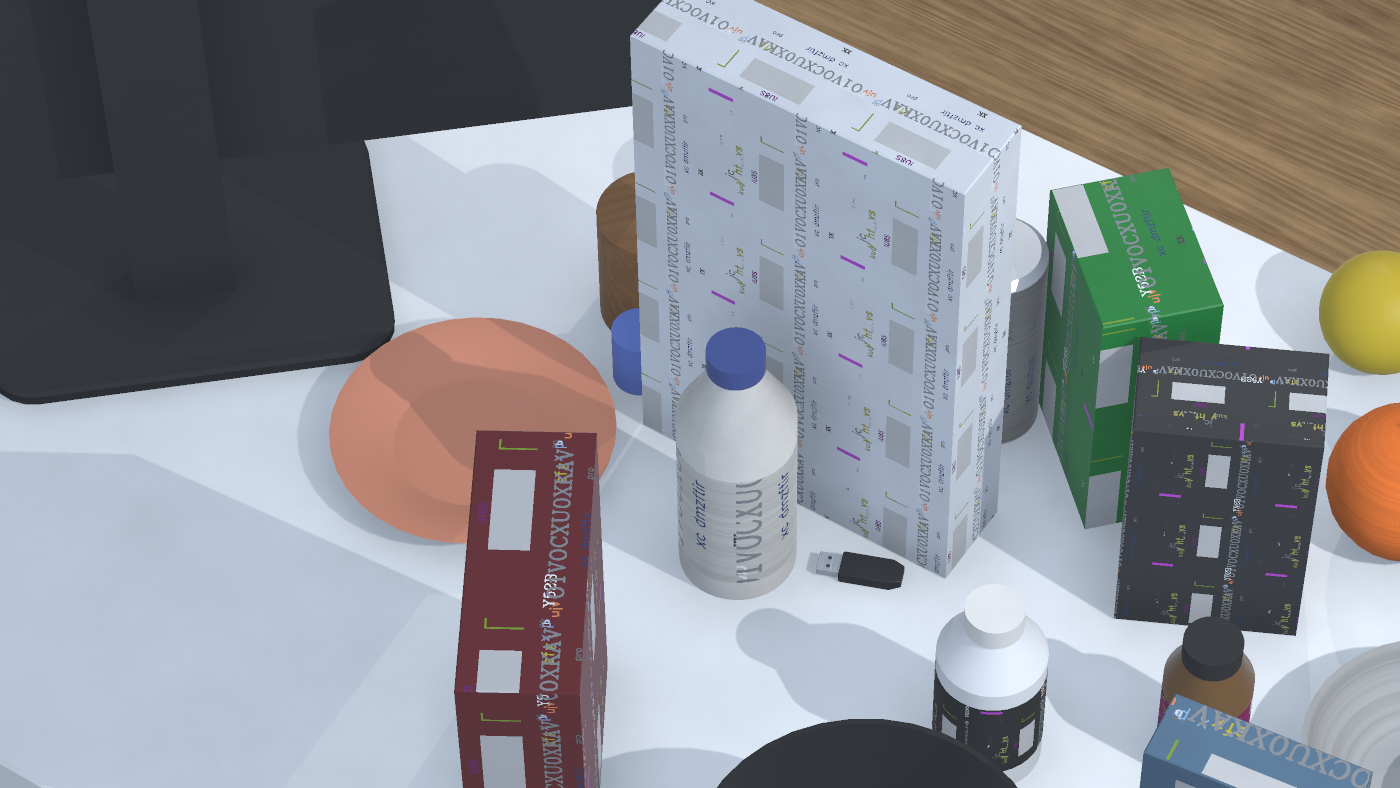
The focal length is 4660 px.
Quick one: depth of the bottle at (x=993, y=679)? [centimeters]
228

Quick one: depth of pixel (x=232, y=459)? [centimeters]
248

Quick one: depth of pixel (x=756, y=574)? [centimeters]
240

Quick one: depth of the box at (x=1102, y=315)? [centimeters]
232

Quick one: depth of pixel (x=326, y=563)? [centimeters]
243

